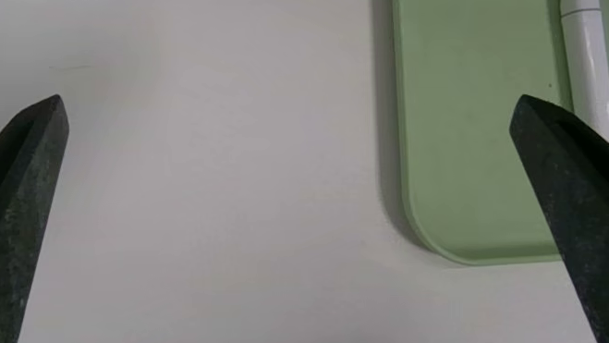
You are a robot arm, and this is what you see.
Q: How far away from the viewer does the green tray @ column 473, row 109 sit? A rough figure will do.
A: 307 millimetres
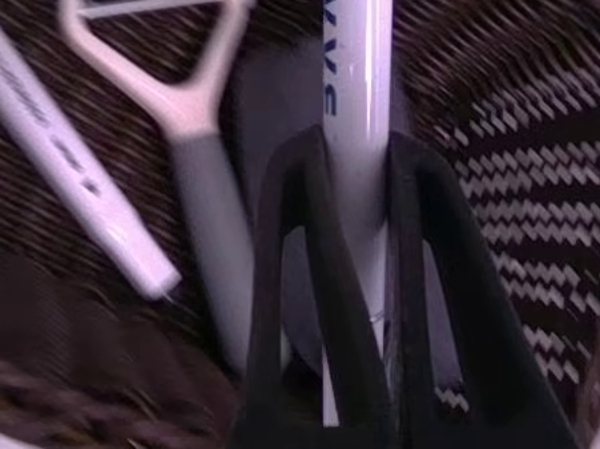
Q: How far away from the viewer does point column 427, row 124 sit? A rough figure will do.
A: 362 millimetres
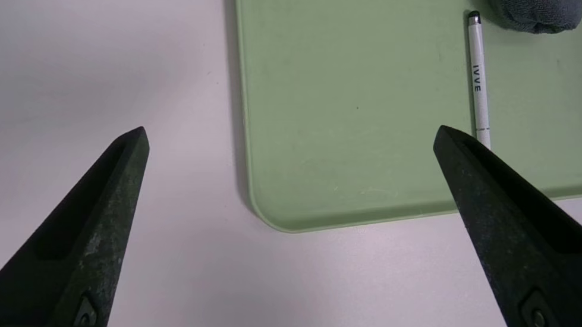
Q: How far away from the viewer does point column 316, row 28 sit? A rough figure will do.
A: 281 millimetres
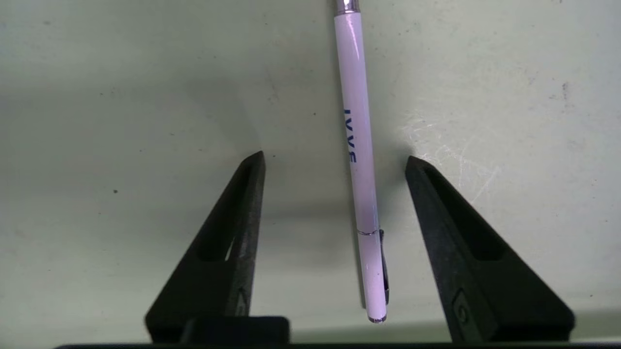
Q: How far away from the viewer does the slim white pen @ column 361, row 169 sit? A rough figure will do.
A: 114 millimetres
